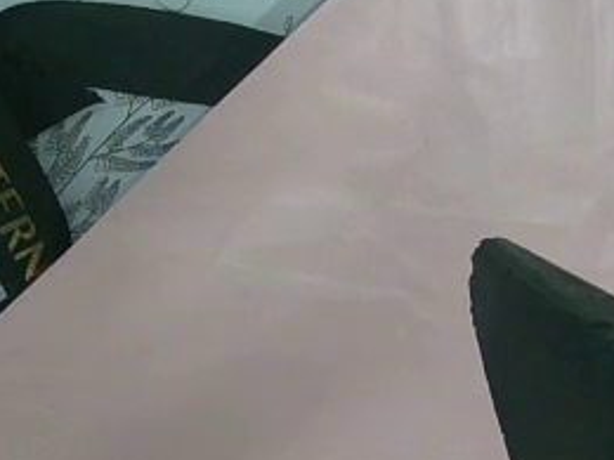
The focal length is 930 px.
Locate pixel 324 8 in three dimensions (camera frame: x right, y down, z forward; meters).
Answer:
(0.004, -0.058, 0.239)

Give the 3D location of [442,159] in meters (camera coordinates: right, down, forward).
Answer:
(0.037, -0.020, 0.263)

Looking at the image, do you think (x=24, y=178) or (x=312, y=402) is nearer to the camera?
(x=24, y=178)

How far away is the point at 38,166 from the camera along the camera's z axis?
0.25 m

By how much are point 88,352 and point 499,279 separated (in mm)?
161

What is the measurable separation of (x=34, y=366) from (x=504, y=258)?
6.72 inches

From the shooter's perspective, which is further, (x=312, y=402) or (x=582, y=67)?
(x=312, y=402)

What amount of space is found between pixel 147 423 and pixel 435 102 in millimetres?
129

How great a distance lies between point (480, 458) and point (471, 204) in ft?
0.29

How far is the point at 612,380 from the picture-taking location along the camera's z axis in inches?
4.10

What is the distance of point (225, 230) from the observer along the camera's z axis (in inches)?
10.22

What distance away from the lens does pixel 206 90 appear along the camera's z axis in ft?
0.84

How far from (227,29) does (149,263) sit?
69mm

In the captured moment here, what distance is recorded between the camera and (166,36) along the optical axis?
0.818ft

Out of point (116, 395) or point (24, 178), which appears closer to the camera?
point (24, 178)

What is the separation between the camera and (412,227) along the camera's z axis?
27.0 cm

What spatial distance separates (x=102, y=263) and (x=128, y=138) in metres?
0.04

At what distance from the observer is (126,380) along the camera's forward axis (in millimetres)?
276

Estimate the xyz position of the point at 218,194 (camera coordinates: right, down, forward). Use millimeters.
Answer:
(-25, -10, 255)

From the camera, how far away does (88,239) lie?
0.822ft

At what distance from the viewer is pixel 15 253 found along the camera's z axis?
9.92 inches
